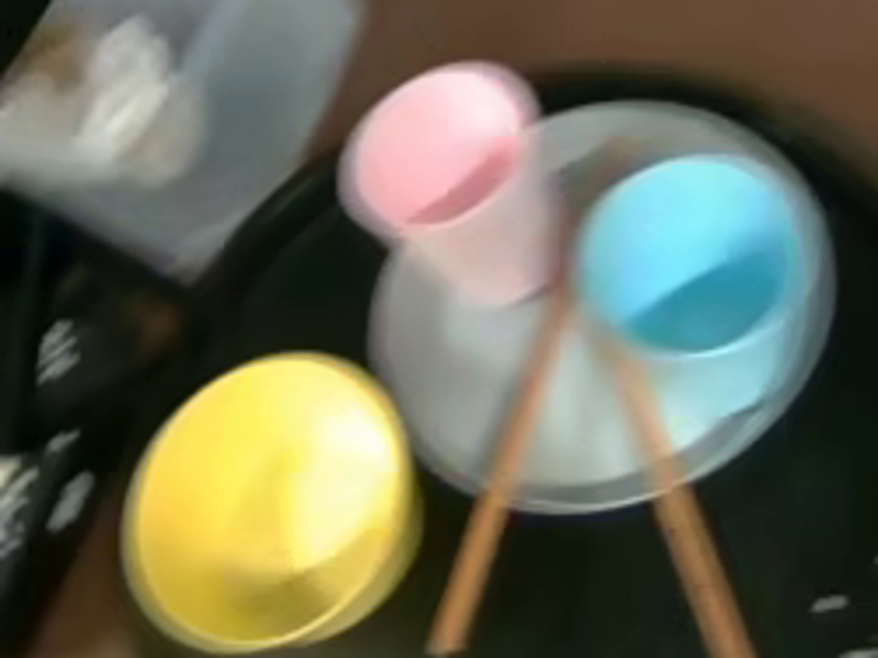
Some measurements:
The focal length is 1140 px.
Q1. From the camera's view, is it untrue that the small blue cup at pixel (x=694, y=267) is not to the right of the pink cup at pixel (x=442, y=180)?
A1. Yes

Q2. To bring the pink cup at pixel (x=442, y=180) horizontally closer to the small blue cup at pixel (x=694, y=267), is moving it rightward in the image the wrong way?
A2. No

